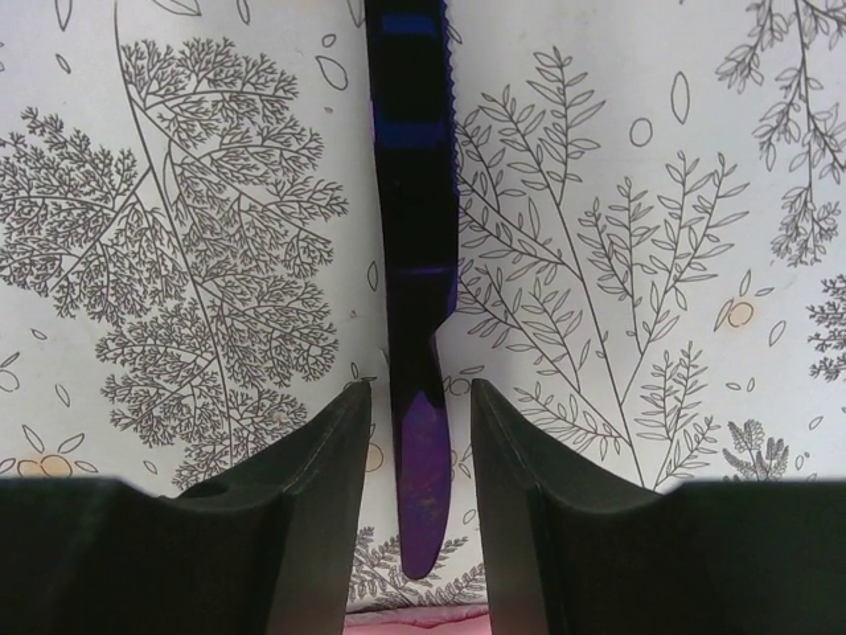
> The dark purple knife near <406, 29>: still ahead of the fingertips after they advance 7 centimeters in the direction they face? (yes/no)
no
